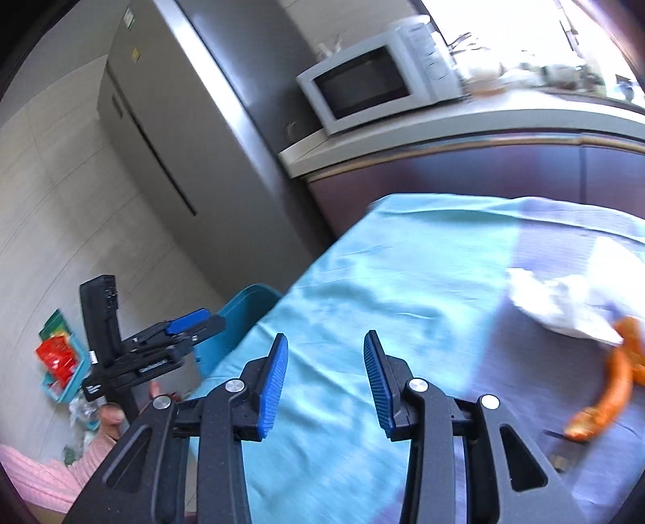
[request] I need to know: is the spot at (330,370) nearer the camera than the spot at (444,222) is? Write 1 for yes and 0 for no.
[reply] 1
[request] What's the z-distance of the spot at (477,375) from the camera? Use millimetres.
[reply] 141 mm.
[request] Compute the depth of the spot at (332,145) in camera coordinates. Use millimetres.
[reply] 620 mm.
